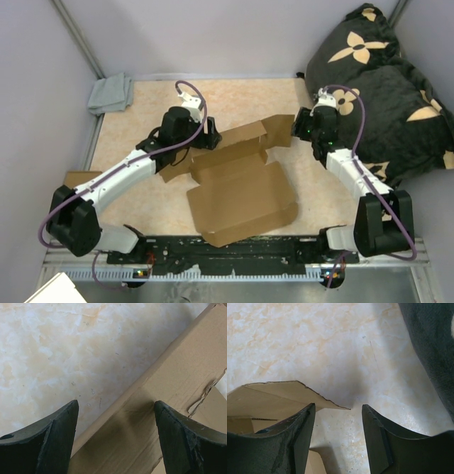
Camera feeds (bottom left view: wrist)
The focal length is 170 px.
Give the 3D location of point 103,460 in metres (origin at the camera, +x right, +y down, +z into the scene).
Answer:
(-0.008, 0.058, 0.139)

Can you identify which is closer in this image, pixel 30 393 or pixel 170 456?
pixel 170 456

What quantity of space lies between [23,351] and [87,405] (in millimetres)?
146

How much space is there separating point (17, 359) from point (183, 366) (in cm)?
26.8

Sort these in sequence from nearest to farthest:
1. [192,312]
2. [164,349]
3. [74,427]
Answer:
[74,427], [164,349], [192,312]

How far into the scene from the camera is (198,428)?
85mm

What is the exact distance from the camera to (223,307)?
0.602ft

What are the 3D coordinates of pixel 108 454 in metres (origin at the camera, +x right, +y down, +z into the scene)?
(-0.004, 0.054, 0.140)

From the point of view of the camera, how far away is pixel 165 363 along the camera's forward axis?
16.2cm

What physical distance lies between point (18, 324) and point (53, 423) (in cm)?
27.8

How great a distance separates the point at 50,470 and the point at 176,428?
7.2 cm

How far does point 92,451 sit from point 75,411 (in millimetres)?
35

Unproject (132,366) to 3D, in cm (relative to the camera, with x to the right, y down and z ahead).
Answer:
(3.8, -4.4, 34.1)

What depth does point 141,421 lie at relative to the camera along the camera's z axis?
14.9 cm

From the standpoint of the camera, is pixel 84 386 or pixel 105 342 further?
pixel 105 342

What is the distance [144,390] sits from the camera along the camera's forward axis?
153 mm

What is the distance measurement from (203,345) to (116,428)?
127 mm

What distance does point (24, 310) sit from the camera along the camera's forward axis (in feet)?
0.991

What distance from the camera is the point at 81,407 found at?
0.306 meters

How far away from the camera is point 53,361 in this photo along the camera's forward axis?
0.304m

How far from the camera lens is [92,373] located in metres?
0.319

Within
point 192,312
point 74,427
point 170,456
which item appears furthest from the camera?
point 192,312

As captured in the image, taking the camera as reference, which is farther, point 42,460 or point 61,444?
point 61,444
